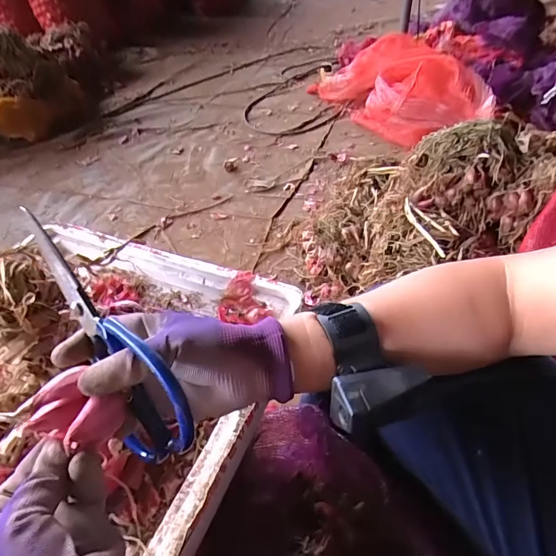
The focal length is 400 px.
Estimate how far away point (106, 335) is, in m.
0.263
